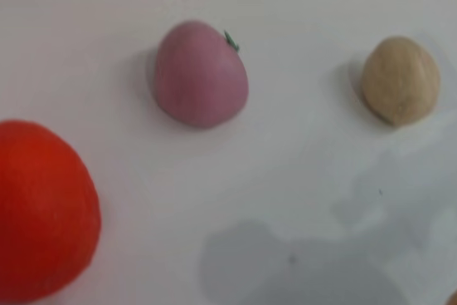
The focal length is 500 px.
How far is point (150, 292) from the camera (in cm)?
27.9
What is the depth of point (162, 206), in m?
0.303
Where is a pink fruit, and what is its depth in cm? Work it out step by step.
Location: (201, 85)
Edges: (201, 22), (201, 126)
Span in the image = 126 − 22 = 104 px
Real span ≈ 6.2 cm
Distance from the camera = focal length × real span ÷ span in the image = 500 × 6.2 ÷ 104 = 29.8 cm
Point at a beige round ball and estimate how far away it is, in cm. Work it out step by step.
Location: (401, 79)
Edges: (369, 57), (434, 107)
Span in the image = √((434 − 369)² + (107 − 57)²) = 82 px
Real span ≈ 6.1 cm
Distance from the camera = focal length × real span ÷ span in the image = 500 × 6.1 ÷ 82 = 37.2 cm
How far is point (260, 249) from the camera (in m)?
0.314
